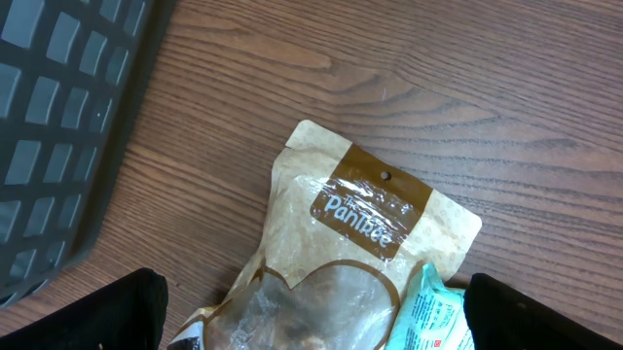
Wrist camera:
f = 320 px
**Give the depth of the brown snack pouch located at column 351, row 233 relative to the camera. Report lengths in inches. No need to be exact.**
9 in

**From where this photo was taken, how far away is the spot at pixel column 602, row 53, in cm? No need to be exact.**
22 cm

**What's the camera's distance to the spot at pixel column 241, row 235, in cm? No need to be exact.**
26 cm

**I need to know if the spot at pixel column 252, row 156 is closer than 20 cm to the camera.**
no

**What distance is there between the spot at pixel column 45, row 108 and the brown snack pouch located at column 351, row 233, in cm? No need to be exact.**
20 cm

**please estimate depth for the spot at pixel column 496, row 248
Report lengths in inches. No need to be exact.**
9 in

